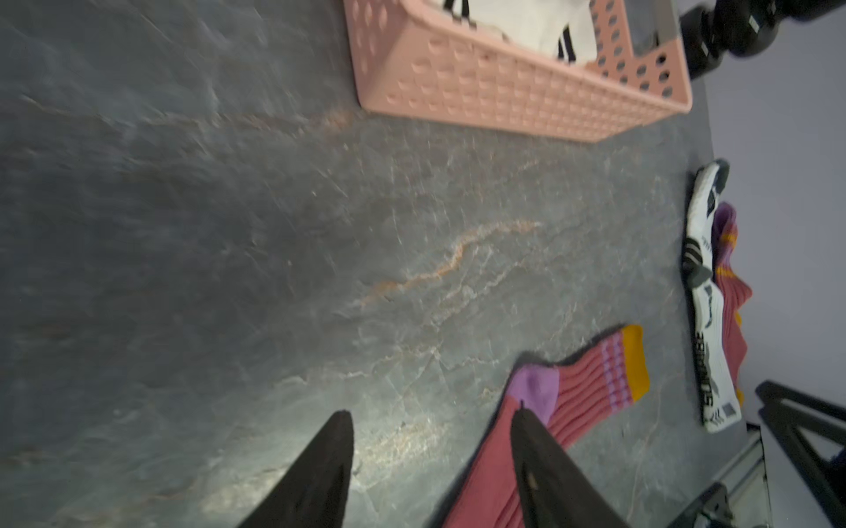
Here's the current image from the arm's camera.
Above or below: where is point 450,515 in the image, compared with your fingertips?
below
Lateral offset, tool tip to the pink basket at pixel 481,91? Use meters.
0.033 meters to the right
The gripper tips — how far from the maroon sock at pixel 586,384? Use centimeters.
roughly 23.4 centimeters
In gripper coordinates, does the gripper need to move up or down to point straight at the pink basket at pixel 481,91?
up
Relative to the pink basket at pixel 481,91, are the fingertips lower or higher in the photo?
lower
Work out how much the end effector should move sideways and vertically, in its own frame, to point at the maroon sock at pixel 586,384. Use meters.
0.146 meters to the right and 0.129 meters down
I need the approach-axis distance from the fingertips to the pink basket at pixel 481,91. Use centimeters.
roughly 14.2 centimeters
